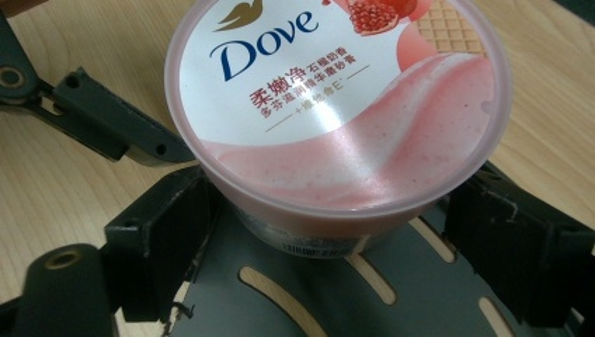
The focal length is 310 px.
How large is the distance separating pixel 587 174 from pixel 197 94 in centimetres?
22.9

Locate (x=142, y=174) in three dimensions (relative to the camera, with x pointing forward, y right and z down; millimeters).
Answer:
(185, -94, 4)

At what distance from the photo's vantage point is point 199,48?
91 mm

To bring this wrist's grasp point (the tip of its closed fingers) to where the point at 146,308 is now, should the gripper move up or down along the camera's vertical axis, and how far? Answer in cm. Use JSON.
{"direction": "down", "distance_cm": 2.4}

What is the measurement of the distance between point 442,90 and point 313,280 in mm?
115

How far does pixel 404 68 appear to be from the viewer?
85 millimetres

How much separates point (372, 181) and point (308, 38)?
1.89 inches

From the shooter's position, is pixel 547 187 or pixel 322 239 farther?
pixel 547 187

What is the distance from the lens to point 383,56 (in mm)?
87

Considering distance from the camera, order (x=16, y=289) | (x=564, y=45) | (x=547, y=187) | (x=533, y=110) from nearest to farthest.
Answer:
(x=16, y=289) < (x=547, y=187) < (x=533, y=110) < (x=564, y=45)

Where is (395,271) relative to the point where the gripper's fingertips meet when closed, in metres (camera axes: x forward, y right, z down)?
(0.048, 0.043, 0.048)

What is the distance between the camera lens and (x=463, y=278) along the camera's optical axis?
15.9 cm

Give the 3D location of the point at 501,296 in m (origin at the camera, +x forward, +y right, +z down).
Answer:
(0.073, 0.049, 0.031)

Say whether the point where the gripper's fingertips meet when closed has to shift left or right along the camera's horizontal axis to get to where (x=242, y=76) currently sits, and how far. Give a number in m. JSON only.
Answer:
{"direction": "left", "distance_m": 0.024}

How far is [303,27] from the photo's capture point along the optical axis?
0.093 meters

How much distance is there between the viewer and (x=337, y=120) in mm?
79

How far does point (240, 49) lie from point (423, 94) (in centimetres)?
5.4

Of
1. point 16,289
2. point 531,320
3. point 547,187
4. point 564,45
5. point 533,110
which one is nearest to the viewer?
point 531,320

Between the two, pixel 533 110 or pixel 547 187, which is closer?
pixel 547 187

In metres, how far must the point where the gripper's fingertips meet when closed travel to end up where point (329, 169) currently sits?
0.039

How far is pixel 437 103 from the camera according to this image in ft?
0.263

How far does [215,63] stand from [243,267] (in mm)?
110

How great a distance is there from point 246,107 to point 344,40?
0.036m

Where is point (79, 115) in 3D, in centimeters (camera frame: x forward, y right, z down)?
(8.3, -6.0, -1.4)

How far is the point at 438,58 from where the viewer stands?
86 millimetres

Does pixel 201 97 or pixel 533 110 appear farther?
pixel 533 110

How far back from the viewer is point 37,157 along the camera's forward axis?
18.9 centimetres
